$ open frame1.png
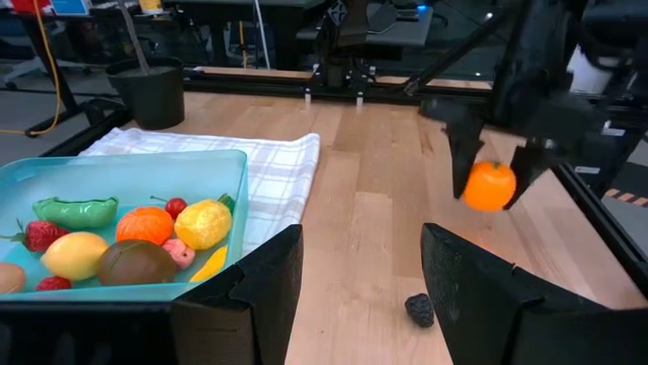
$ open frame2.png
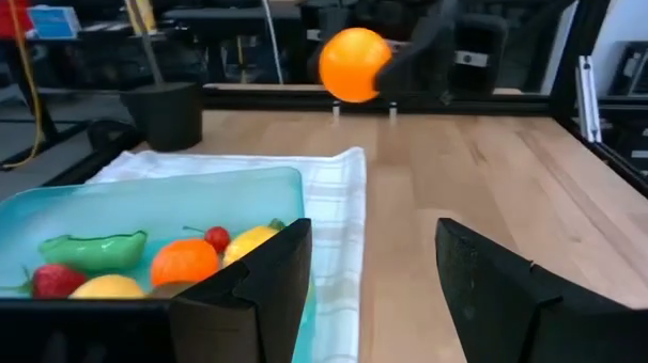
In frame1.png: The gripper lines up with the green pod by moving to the left.
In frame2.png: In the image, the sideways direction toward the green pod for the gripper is left.
